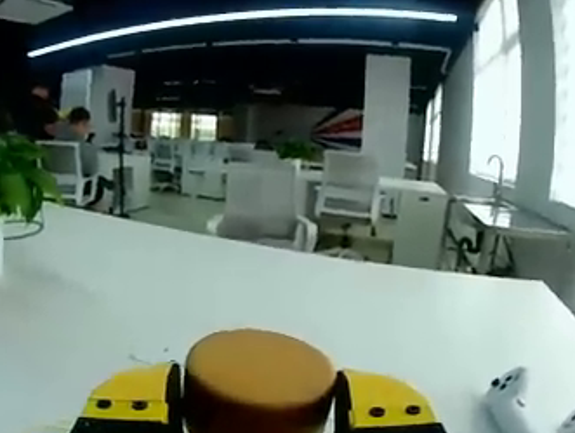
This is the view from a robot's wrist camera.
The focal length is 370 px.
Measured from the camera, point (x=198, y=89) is 4.88 metres away.
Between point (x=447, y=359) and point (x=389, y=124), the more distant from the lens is point (x=389, y=124).
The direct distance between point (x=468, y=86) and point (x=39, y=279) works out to 4.54 metres.
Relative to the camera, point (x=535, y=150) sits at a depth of 1.80 metres.
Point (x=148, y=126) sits 4.94 metres from the camera.
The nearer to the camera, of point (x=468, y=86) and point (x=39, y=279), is point (x=39, y=279).
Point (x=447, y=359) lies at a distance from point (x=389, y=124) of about 4.49 metres.
